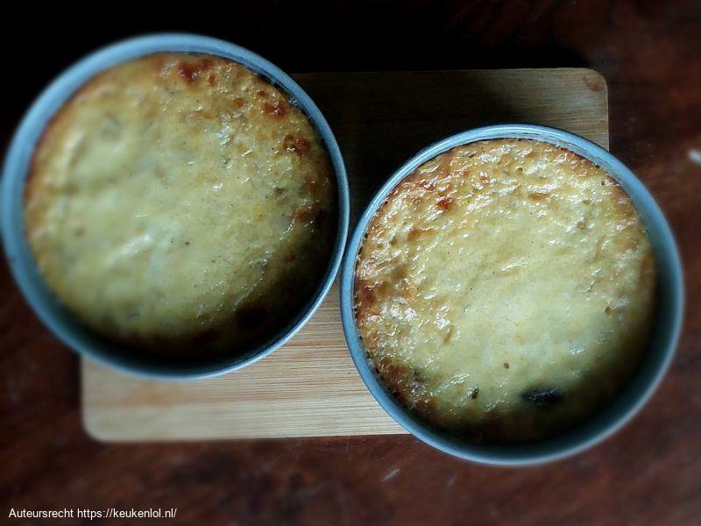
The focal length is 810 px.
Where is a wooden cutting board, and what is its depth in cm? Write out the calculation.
Location: (322, 349)
Edges: (182, 437), (559, 68)
Apparent size = sqrt((559 - 182)^2 + (437 - 68)^2) = 528 px
True size: about 26.5 cm
Depth = focal length * true size / apparent size = 810 * 26.5 / 528 = 40.7 cm
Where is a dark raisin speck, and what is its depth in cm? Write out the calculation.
Location: (542, 397)
Edges: (521, 398), (562, 396)
Apparent size = sqrt((562 - 521)^2 + (398 - 396)^2) = 41 px
True size: about 1.9 cm
Depth = focal length * true size / apparent size = 810 * 1.9 / 41 = 37.5 cm
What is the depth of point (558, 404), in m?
0.376
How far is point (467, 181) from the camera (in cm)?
36.9
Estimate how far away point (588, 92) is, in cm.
40.9
